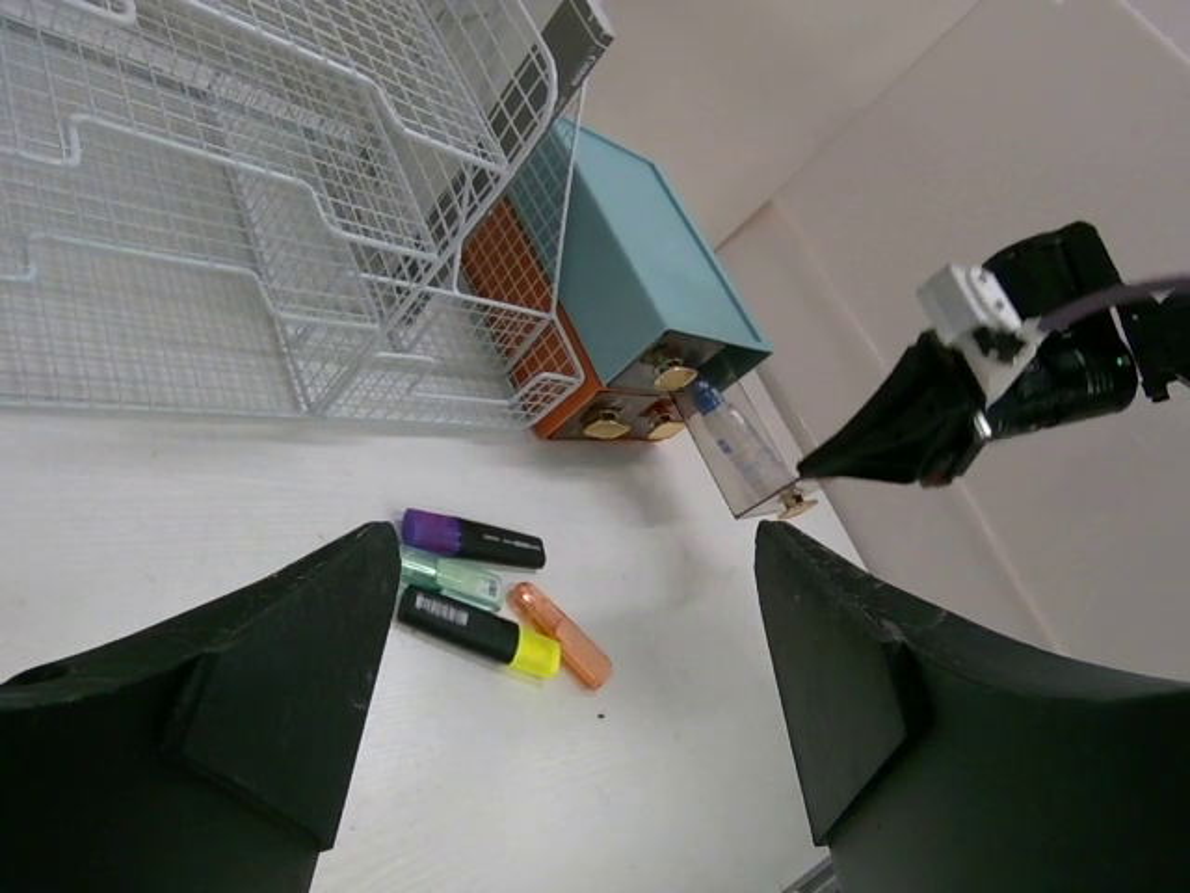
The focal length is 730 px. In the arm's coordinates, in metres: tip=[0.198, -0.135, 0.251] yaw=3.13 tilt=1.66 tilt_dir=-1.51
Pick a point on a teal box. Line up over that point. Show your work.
Teal box: at (646, 293)
Where the gripper would land: (180, 851)
Offset right in the picture ≈ 0.135 m
Offset up in the picture ≈ 0.357 m
Picture right, in the arm's axes = (cos(yaw), sin(yaw)) = (cos(3.13), sin(3.13)) = (-1.000, 0.012)
Picture up, in the arm's axes = (-sin(yaw), cos(yaw)) = (-0.012, -1.000)
Move = offset right * picture right + offset up * picture up = 0.135 * (-1.000, 0.012) + 0.357 * (-0.012, -1.000) = (-0.139, -0.355) m
New position = tip + move = (0.198, -0.135) + (-0.139, -0.355) = (0.059, -0.490) m
Length of the move = sqrt((-0.139)^2 + (-0.355)^2) = 0.381 m
Lined up before the move (within 0.02 m)? 0.381 >= 0.02, so no
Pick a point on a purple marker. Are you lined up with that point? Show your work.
Purple marker: at (443, 534)
Where the gripper would land: (180, 851)
Offset right in the picture ≈ 0.078 m
Offset up in the picture ≈ 0.190 m
Picture right, in the arm's axes = (cos(yaw), sin(yaw)) = (cos(3.13), sin(3.13)) = (-1.000, 0.012)
Picture up, in the arm's axes = (-sin(yaw), cos(yaw)) = (-0.012, -1.000)
Move = offset right * picture right + offset up * picture up = 0.078 * (-1.000, 0.012) + 0.190 * (-0.012, -1.000) = (-0.080, -0.189) m
New position = tip + move = (0.198, -0.135) + (-0.080, -0.189) = (0.118, -0.324) m
Length of the move = sqrt((-0.080)^2 + (-0.189)^2) = 0.205 m
Lined up (within 0.02 m)? 0.205 >= 0.02, so no
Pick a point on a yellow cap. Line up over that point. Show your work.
Yellow cap: at (540, 655)
Where the gripper would land: (180, 851)
Offset right in the picture ≈ 0.156 m
Offset up in the picture ≈ 0.138 m
Picture right, in the arm's axes = (cos(yaw), sin(yaw)) = (cos(3.13), sin(3.13)) = (-1.000, 0.012)
Picture up, in the arm's axes = (-sin(yaw), cos(yaw)) = (-0.012, -1.000)
Move = offset right * picture right + offset up * picture up = 0.156 * (-1.000, 0.012) + 0.138 * (-0.012, -1.000) = (-0.158, -0.136) m
New position = tip + move = (0.198, -0.135) + (-0.158, -0.136) = (0.040, -0.271) m
Length of the move = sqrt((-0.158)^2 + (-0.136)^2) = 0.208 m
Lined up before the move (within 0.02 m)? 0.208 >= 0.02, so no
